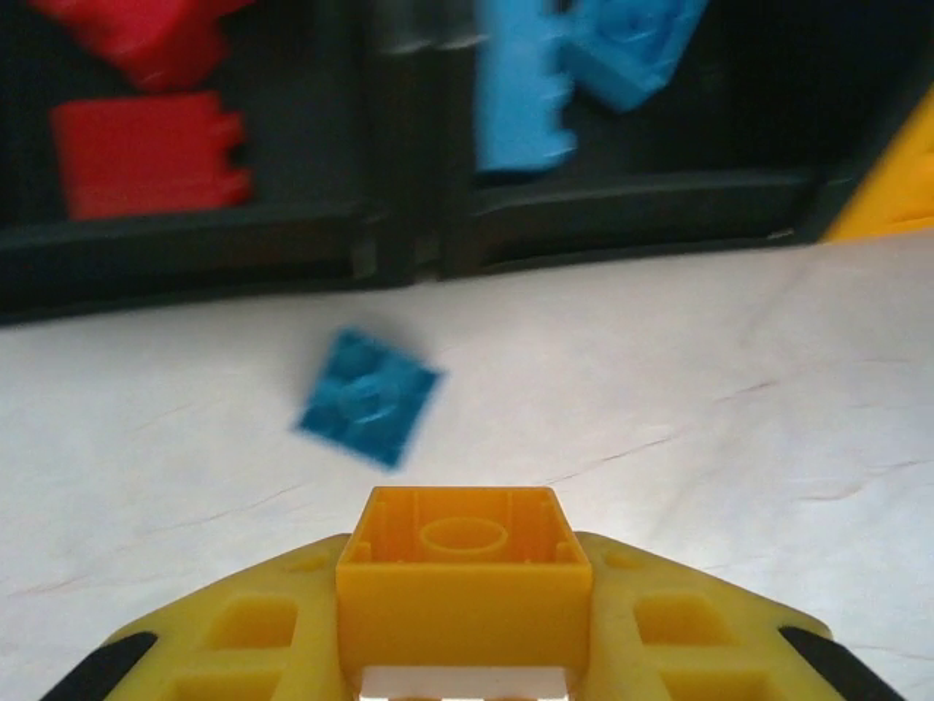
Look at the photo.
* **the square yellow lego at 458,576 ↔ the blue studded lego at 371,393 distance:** 10.6 cm
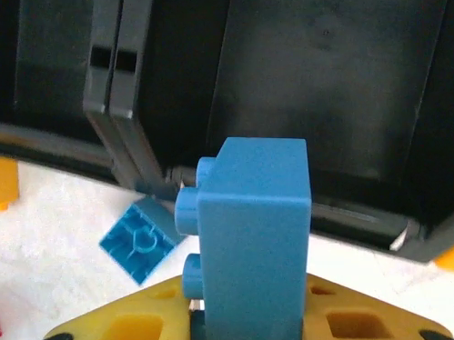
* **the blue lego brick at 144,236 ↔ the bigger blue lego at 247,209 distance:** 14.5 cm
